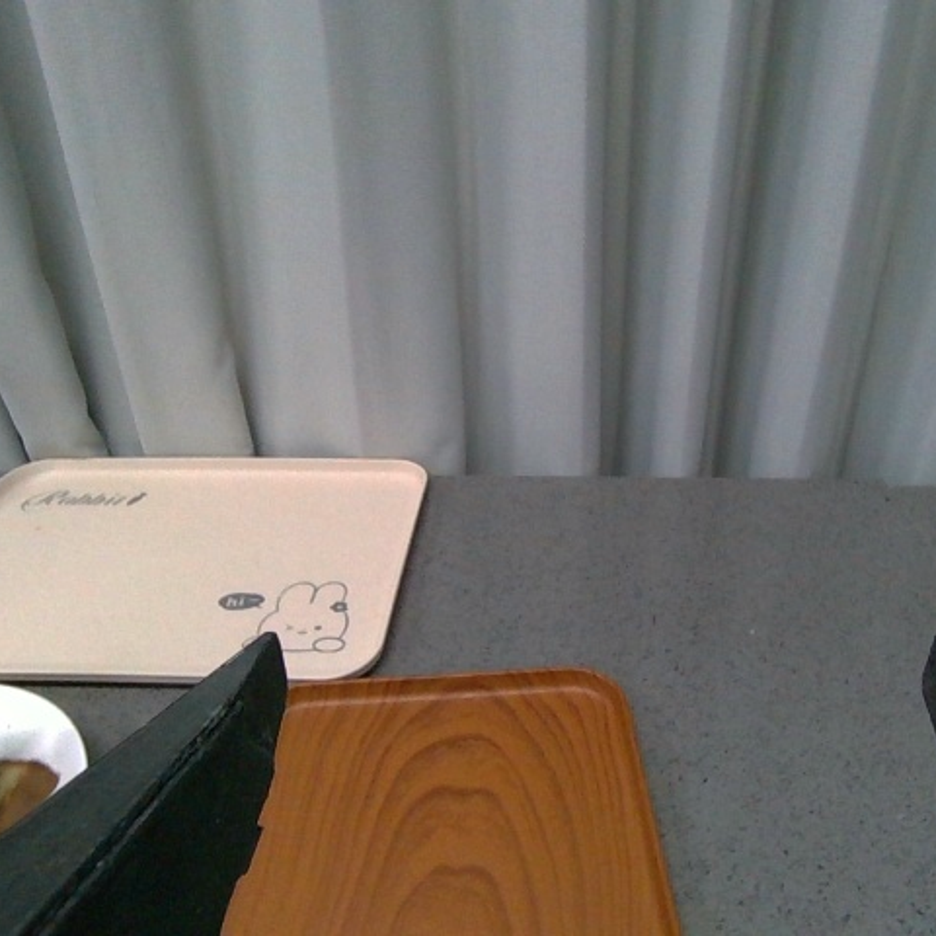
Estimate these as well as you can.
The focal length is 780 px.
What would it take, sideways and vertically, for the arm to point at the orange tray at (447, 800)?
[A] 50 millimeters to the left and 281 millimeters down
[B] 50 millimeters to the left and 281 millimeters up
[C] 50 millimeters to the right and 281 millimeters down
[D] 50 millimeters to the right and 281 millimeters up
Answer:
A
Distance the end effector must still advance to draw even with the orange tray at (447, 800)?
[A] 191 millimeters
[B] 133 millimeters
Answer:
A
